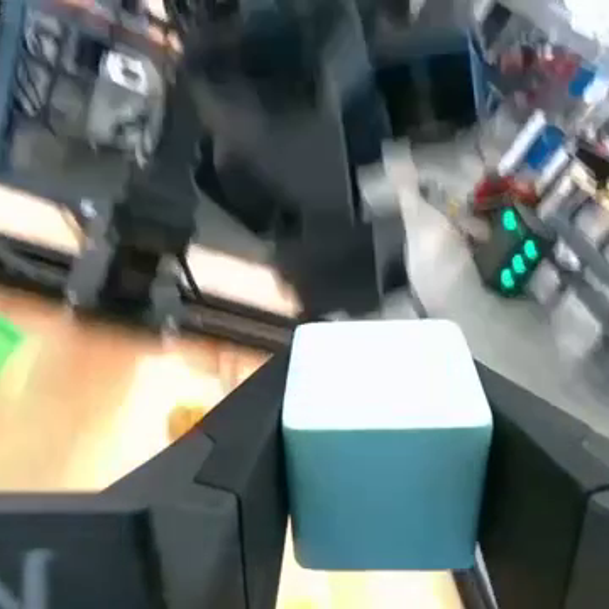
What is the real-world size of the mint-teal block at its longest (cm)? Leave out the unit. 4.2
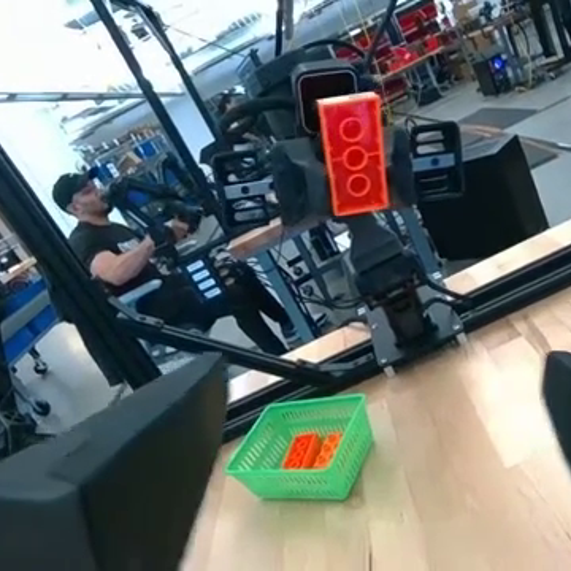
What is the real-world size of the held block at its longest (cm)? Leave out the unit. 6.9
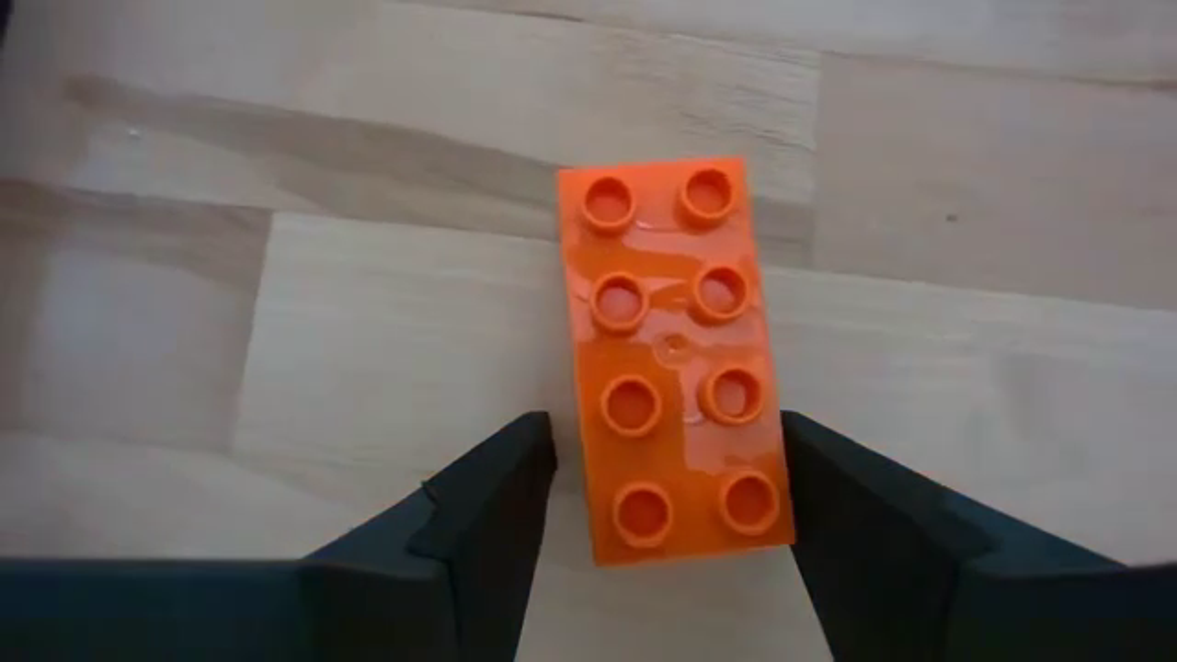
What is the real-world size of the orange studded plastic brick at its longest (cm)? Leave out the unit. 6.2
